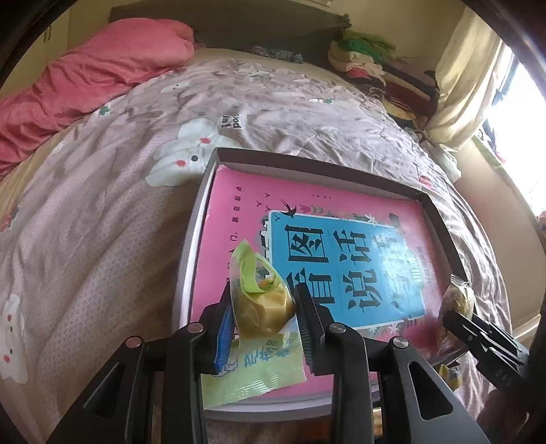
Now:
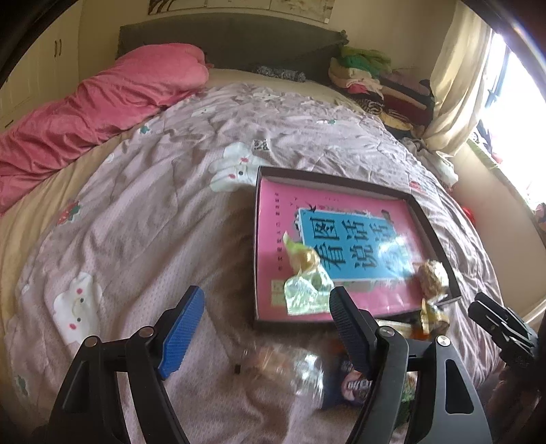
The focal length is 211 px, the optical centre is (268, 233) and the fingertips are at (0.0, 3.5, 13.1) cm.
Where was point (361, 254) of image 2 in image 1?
[360, 286]
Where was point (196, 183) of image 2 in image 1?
[133, 175]
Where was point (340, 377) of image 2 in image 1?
out of view
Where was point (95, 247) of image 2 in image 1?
[22, 263]
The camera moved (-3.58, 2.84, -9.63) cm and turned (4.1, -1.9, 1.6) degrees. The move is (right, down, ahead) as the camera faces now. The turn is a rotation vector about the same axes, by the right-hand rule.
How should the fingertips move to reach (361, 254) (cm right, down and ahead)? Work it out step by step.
Match in image 1: (360, 286)
Lens distortion: small
Corrected for the turn = (360, 286) rotated by (-4.1, 1.9, -1.6) degrees = (372, 301)
Parallax in y = 301 - 254 = 47 px
Pixels from centre = 301 - 233 = 68 px
Depth = (focal length * move down - pixels from centre * move ahead) / parallax = (211 * 2.84 - 68 * (-9.63)) / 47 = (599.24 - (-654.84)) / 47 = 1254.08 / 47 = 26.7 cm
Right of the camera ≈ 12.7 cm
Down from the camera ≈ 2.9 cm
Offset = (right, down, depth) - fingertips = (12.7, 2.9, 26.7) - (0.0, 3.5, 13.1) = (12.7, -0.6, 13.6) cm
Would the fingertips close on that exact spot? no
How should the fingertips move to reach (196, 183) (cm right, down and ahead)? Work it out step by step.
Match in image 1: (133, 175)
Lens distortion: too large to triangulate
Estimated depth ≈ 29.4 cm
Right of the camera ≈ -10.7 cm
Down from the camera ≈ -7.4 cm
Offset = (right, down, depth) - fingertips = (-10.7, -7.4, 29.4) - (0.0, 3.5, 13.1) = (-10.7, -10.9, 16.3) cm
Would the fingertips close on that exact spot? no
